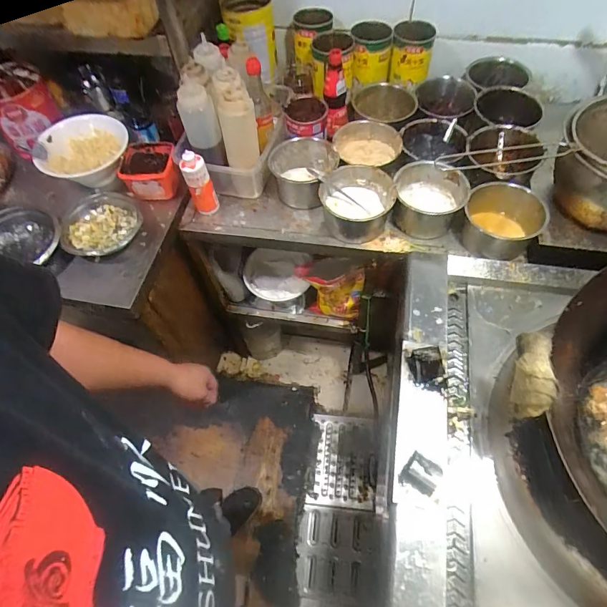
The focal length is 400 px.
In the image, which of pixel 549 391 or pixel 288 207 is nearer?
pixel 549 391

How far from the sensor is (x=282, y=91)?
3.323ft

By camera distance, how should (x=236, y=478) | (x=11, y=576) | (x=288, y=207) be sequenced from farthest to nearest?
(x=236, y=478), (x=288, y=207), (x=11, y=576)

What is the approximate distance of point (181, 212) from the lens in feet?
3.145

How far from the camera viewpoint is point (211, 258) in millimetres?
1096

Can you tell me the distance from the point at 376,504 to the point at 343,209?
96.3 centimetres

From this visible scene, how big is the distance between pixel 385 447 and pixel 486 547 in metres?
0.749

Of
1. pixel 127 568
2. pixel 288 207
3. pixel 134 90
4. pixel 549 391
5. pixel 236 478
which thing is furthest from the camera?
pixel 236 478

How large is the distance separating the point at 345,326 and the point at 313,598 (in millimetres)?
833

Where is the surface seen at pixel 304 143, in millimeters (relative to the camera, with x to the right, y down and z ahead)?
(3, -379, 950)

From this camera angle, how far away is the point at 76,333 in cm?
52.1

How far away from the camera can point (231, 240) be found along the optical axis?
942 millimetres

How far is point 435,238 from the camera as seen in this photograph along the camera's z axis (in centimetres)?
86.9

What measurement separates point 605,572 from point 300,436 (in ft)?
3.305

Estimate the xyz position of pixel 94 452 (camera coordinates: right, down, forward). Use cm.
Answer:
(-15.7, 11.1, 30.0)

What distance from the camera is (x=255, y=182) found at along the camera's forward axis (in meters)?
0.920

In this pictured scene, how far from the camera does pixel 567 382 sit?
620 mm

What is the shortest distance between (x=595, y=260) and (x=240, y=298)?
90.1 cm

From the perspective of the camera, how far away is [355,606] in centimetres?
119.1

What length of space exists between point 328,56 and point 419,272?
52.0 cm

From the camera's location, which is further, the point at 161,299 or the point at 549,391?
the point at 161,299

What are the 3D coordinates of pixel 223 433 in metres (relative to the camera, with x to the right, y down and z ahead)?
(-0.291, 0.473, 1.462)

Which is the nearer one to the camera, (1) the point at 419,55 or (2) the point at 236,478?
(1) the point at 419,55
